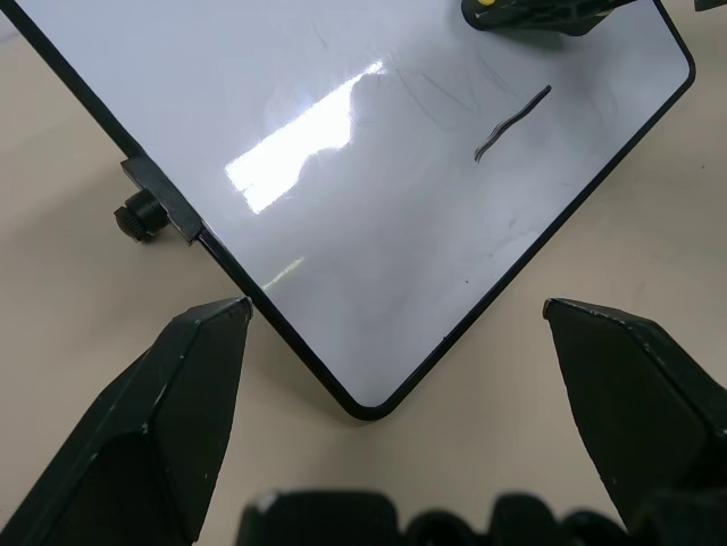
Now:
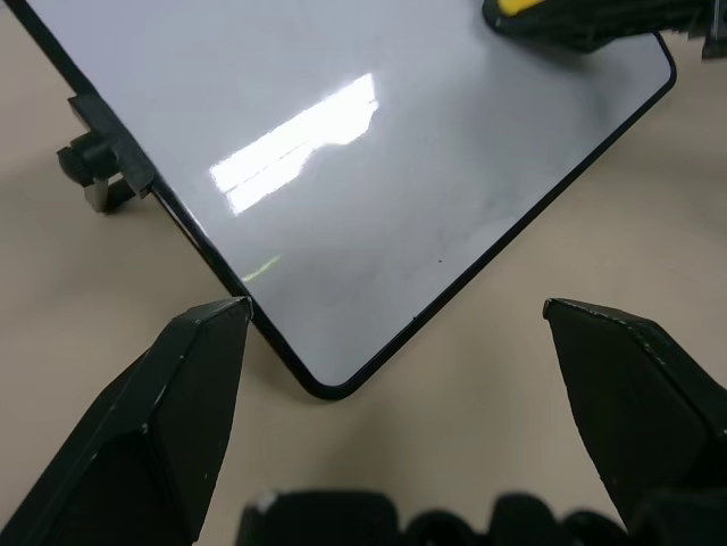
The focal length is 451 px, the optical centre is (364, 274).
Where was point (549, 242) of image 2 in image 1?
[570, 256]
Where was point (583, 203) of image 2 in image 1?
[602, 214]
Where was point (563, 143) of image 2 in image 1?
[582, 155]
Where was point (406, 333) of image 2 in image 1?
[437, 354]
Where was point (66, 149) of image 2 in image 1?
[122, 209]
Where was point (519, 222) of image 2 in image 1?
[541, 237]
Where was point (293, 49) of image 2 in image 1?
[319, 89]
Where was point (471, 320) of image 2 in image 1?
[498, 337]
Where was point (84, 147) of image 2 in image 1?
[138, 206]
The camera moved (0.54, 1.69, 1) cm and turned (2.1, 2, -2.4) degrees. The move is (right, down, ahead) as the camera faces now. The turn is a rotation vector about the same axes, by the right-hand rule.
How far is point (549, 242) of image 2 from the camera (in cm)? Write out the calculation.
In image 1: (570, 256)
Lens distortion: small
Corrected for the turn = (570, 256) rotated by (-2.1, -2, 2.4) degrees = (551, 281)
Parallax in y = 281 - 242 = 39 px
Pixels from centre = 281 - 274 = 7 px
Depth = (focal length * move down - pixels from centre * move ahead) / parallax = (451 * 1.69 - 7 * 1) / 39 = (762.19 - 7) / 39 = 755.19 / 39 = 19.4 cm
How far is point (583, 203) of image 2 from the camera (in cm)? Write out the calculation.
In image 1: (602, 214)
Lens distortion: small
Corrected for the turn = (602, 214) rotated by (-2.1, -2, 2.4) degrees = (583, 241)
Parallax in y = 241 - 203 = 38 px
Pixels from centre = 241 - 274 = -33 px
Depth = (focal length * move down - pixels from centre * move ahead) / parallax = (451 * 1.69 - (-33) * 1) / 38 = (762.19 - (-33)) / 38 = 795.19 / 38 = 20.9 cm
